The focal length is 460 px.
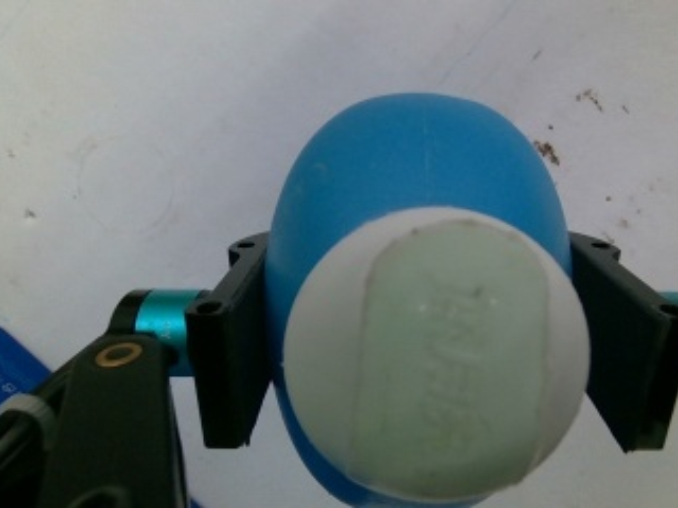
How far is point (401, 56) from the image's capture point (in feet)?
0.728

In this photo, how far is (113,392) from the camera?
6.6 centimetres

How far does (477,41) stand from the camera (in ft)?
0.713

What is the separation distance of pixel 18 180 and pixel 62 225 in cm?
3.1

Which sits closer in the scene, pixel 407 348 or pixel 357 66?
pixel 407 348

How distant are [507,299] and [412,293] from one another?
0.013 m

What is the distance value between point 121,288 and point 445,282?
0.752 ft

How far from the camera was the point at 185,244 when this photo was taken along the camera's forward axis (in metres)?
0.244

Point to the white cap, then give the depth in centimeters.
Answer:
(435,367), 6.1 centimeters

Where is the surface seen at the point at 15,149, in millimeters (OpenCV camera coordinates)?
(-164, -53, 247)

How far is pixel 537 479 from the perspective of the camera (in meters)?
0.240

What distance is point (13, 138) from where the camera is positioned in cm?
24.6

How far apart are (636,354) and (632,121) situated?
0.185 metres

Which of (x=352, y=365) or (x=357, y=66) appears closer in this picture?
(x=352, y=365)

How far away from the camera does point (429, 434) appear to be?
6.1 cm

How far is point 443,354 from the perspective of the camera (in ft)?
0.198

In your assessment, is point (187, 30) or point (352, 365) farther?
point (187, 30)

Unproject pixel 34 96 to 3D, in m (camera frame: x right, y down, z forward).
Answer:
(-0.152, -0.079, 0.243)
